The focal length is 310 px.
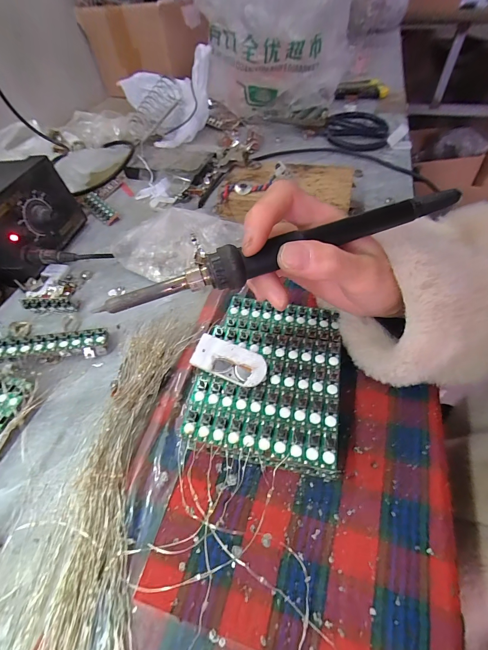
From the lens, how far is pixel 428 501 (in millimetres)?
188

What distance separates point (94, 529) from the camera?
179mm

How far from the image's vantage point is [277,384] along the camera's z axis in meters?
0.209

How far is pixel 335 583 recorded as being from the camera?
16.8cm

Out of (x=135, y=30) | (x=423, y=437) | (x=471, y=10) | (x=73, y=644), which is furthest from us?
(x=471, y=10)

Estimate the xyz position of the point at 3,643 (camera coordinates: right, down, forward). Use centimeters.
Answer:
(-12.6, 16.6, 16.1)

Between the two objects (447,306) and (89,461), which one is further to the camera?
(89,461)

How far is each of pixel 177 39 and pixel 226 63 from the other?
19.0cm

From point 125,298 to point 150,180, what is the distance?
336mm

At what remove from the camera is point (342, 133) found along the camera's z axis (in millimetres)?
492

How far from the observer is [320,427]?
19.0 centimetres

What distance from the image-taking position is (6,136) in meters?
0.465

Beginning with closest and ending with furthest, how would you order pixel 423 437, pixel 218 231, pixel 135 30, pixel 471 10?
pixel 423 437 < pixel 218 231 < pixel 135 30 < pixel 471 10

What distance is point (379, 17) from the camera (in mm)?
836

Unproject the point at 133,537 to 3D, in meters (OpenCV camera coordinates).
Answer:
(-0.066, 0.127, 0.183)

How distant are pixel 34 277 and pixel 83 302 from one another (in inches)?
2.52

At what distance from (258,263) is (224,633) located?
0.193 metres

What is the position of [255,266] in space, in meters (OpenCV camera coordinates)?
(0.006, -0.032, 0.165)

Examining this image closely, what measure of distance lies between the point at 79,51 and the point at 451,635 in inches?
35.72

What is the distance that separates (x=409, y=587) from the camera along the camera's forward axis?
0.165 meters

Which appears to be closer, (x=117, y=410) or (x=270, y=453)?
(x=270, y=453)

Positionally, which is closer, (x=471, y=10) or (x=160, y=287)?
(x=160, y=287)

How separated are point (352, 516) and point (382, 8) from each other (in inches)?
47.98
